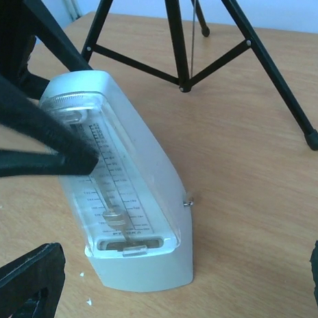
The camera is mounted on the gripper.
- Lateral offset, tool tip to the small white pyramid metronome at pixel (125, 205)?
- left 4.5 cm
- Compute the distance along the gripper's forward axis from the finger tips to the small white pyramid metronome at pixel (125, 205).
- 9.4 cm
